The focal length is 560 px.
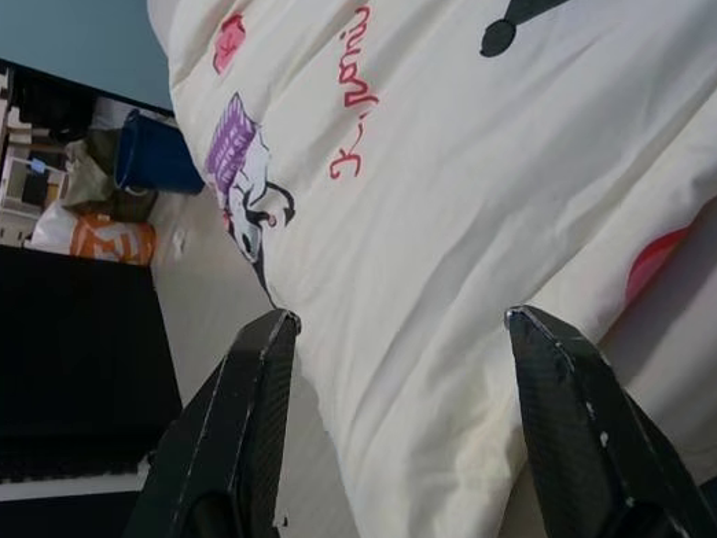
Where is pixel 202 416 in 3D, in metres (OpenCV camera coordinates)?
(-0.021, 0.020, 0.077)

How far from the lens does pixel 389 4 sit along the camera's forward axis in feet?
1.142

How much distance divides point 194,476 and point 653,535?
5.5 cm

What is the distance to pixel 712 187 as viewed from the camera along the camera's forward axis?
19.1cm

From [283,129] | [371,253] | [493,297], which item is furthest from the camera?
[283,129]

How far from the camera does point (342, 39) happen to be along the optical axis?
1.276ft

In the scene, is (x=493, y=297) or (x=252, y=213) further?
(x=252, y=213)

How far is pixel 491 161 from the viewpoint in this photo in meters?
0.243

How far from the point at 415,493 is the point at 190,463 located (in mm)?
204

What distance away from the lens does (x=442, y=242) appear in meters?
0.258

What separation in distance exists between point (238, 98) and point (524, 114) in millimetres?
351

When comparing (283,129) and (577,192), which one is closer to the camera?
(577,192)

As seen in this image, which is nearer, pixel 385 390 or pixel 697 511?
pixel 697 511

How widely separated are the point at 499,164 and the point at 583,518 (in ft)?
0.603

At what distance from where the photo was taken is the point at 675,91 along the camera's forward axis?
203 millimetres

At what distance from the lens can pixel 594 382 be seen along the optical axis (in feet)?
0.268

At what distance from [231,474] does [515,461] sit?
183mm

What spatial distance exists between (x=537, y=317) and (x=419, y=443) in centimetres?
16.5

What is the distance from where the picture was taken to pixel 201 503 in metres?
0.066

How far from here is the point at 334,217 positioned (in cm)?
35.0

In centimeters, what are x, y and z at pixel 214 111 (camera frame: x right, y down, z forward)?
(-14.4, -15.8, 56.7)

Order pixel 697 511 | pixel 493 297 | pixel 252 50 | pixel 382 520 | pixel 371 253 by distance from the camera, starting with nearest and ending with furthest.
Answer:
pixel 697 511 < pixel 493 297 < pixel 382 520 < pixel 371 253 < pixel 252 50

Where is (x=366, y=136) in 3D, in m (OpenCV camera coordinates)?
(0.005, -0.079, 0.336)
